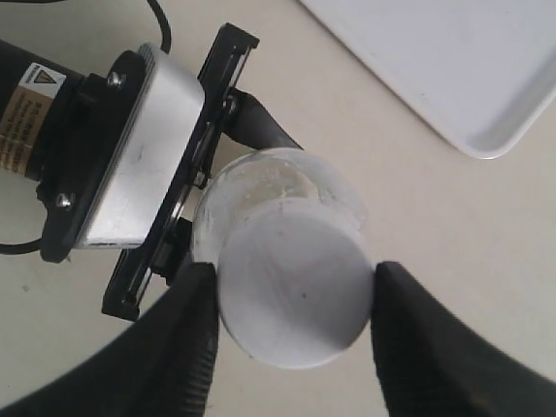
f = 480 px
Is the white tray near column 476, row 36 more than 530 millimetres distant from the gripper fingertips along a straight line? Format: JSON
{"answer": false}
From the camera's point of view, does the round white bottle cap near column 297, row 269 need to move closer or farther to get to the white tray near column 476, row 36? Format: JSON
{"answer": "farther"}
To land on the white tray near column 476, row 36, should the round white bottle cap near column 297, row 269 move up or down on screen? Format: JSON
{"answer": "up"}
If the round white bottle cap near column 297, row 269 were picked up and set down at the white tray near column 476, row 36, which way would it have moved across the image: left or right? Format: JSON
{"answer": "right"}
